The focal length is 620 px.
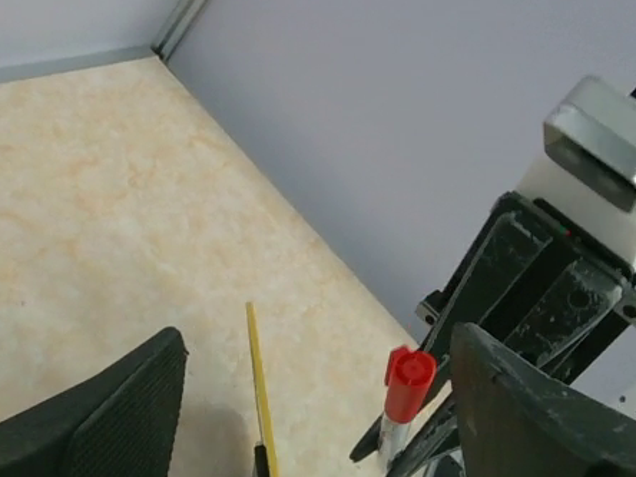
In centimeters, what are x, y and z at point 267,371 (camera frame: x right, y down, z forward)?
(-6.0, 15.7, 72.8)

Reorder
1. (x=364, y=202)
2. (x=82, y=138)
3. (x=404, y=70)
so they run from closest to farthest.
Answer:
(x=82, y=138) < (x=404, y=70) < (x=364, y=202)

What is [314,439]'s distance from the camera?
2.337ft

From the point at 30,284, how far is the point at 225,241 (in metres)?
0.277

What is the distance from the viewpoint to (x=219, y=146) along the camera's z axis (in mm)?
941

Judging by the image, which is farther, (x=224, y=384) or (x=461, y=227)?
(x=461, y=227)

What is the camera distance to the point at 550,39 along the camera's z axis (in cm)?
81.4

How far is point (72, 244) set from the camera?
0.655 meters

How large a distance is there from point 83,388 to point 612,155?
0.616 ft

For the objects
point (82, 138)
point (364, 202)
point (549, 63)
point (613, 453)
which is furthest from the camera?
point (364, 202)

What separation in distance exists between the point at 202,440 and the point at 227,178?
16.27 inches

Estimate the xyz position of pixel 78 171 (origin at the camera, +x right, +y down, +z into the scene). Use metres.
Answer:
(-0.280, -0.078, 0.723)

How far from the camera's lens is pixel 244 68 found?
0.999m

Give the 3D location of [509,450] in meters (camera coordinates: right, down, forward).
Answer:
(0.031, 0.034, 0.099)

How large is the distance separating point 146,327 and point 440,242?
1.635 feet

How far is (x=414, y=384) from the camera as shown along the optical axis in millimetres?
181

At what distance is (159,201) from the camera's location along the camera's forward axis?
78.4 cm

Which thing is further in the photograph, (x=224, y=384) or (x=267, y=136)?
(x=267, y=136)

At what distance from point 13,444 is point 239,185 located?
0.847m

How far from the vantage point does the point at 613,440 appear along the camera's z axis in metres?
0.080

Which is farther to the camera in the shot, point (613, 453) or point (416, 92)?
point (416, 92)

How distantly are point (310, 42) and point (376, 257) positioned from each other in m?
0.353

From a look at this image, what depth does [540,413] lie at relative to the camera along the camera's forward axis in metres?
0.090
